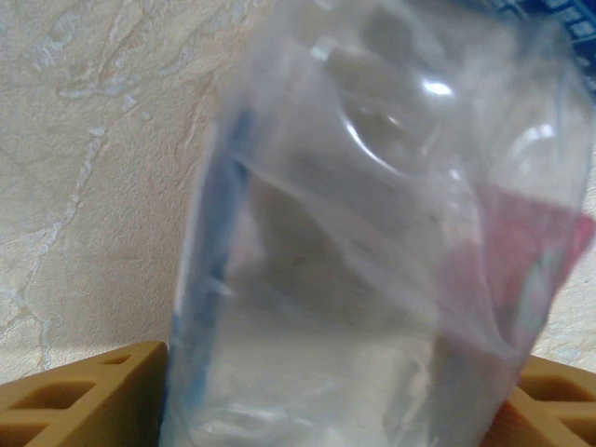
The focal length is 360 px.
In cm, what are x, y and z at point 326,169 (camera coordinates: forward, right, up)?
(8.4, 0.7, 1.2)

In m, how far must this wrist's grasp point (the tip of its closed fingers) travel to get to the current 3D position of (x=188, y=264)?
0.037

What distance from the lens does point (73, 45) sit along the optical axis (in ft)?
0.263

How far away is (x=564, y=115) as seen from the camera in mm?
87

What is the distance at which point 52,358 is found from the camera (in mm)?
111

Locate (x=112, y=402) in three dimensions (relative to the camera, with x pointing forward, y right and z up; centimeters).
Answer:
(6.7, -3.4, -3.4)

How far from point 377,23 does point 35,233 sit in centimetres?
10.0

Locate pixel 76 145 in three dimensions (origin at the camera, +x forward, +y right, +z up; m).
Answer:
(0.088, -0.053, 0.018)

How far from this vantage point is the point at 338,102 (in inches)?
3.23

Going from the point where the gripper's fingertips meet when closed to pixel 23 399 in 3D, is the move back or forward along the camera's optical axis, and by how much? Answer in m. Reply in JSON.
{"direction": "back", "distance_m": 0.028}

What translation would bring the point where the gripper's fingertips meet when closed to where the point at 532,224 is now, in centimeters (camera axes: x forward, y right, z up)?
(0.4, 6.4, 3.3)

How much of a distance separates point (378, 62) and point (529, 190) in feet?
0.172

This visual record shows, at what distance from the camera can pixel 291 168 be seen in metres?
0.085

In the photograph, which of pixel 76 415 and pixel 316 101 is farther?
pixel 316 101

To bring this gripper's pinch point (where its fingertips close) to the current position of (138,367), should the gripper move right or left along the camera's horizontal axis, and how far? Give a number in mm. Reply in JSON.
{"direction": "left", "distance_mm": 34}

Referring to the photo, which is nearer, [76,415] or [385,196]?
[76,415]

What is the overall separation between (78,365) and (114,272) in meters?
0.029

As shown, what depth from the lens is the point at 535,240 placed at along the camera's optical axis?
99 millimetres

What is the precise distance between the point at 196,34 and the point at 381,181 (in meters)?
0.053

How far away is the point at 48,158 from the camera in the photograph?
8.9cm

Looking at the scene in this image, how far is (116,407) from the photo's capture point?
69 mm

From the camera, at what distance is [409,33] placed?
3.13 inches

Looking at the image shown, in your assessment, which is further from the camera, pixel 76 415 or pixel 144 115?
pixel 144 115

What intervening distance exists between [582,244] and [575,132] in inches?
1.27

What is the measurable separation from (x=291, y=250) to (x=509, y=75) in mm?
66
